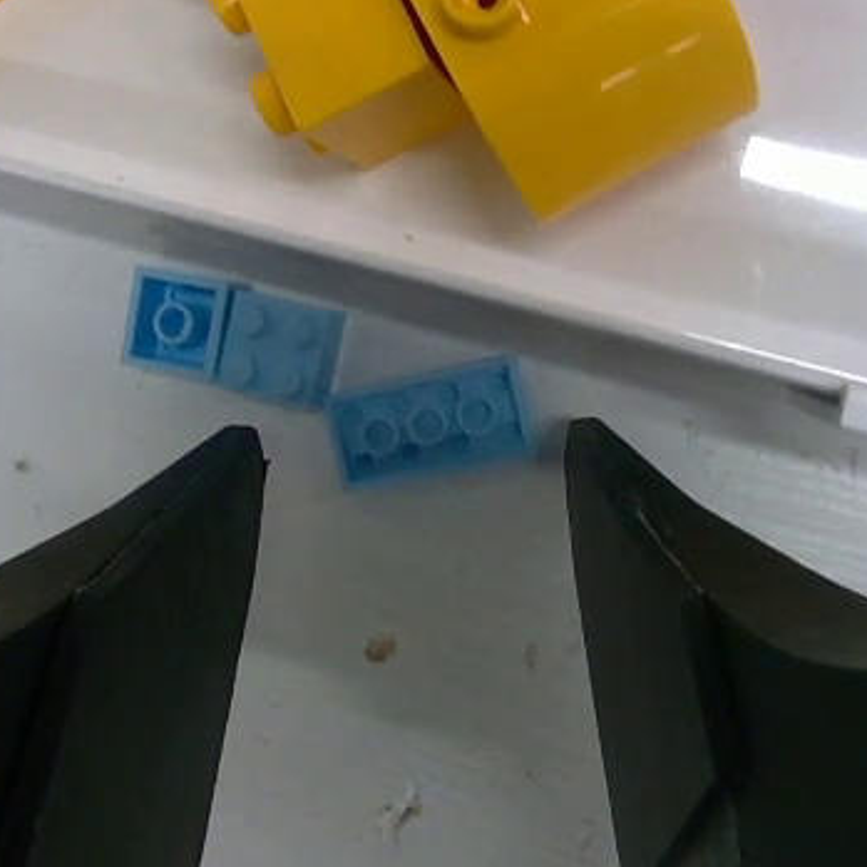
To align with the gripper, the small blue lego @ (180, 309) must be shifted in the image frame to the right.
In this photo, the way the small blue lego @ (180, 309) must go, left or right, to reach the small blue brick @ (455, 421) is right.
